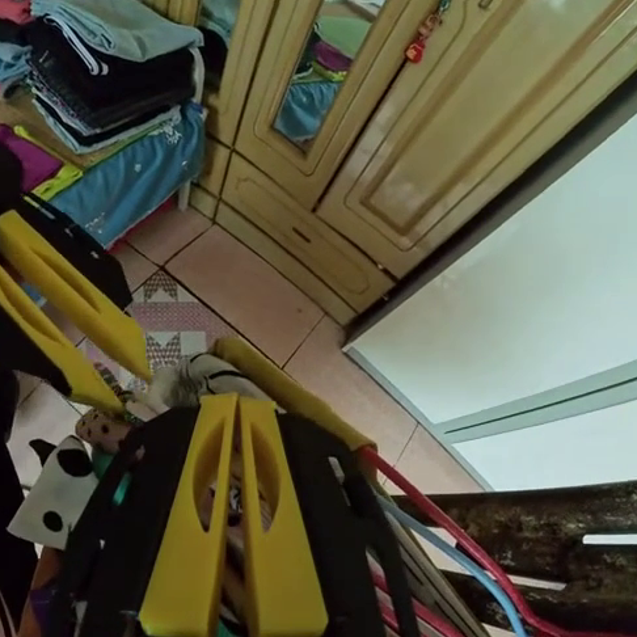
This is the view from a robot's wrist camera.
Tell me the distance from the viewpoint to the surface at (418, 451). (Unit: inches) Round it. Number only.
80
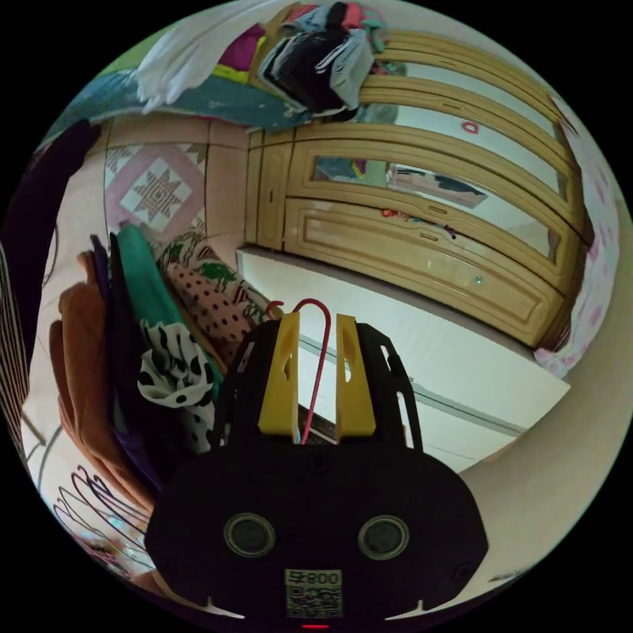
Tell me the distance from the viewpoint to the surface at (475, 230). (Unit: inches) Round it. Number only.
31
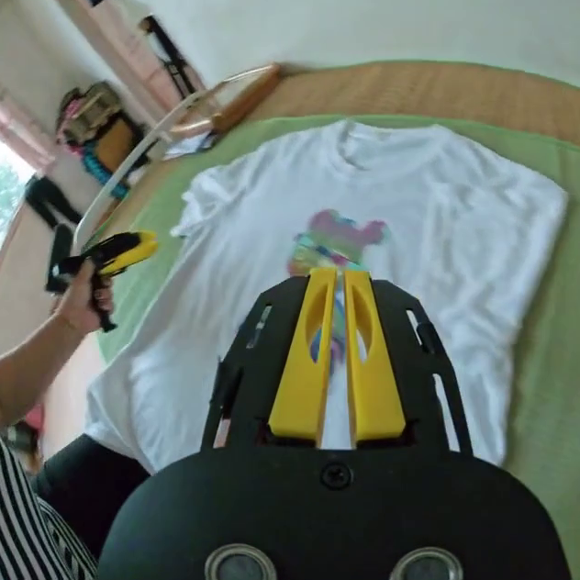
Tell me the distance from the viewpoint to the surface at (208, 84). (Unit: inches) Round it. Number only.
46
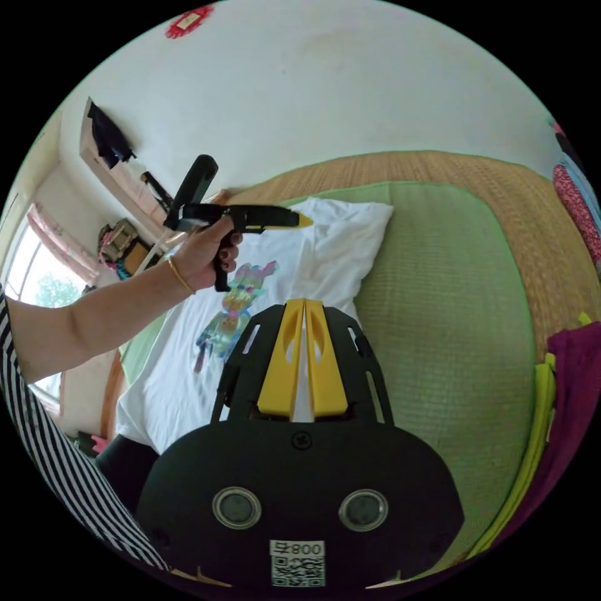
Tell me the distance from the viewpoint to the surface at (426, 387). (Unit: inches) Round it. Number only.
7
